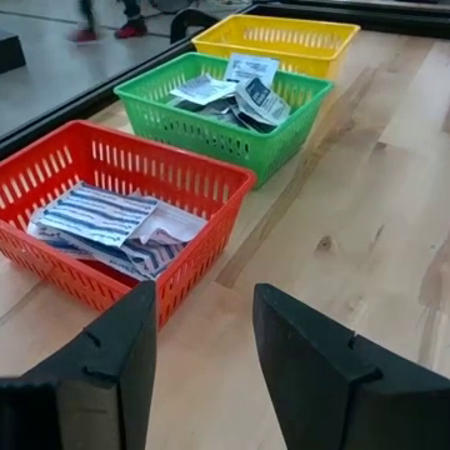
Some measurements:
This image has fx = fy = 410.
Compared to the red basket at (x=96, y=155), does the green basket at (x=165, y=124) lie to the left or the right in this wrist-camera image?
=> Right
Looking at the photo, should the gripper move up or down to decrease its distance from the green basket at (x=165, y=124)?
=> Up
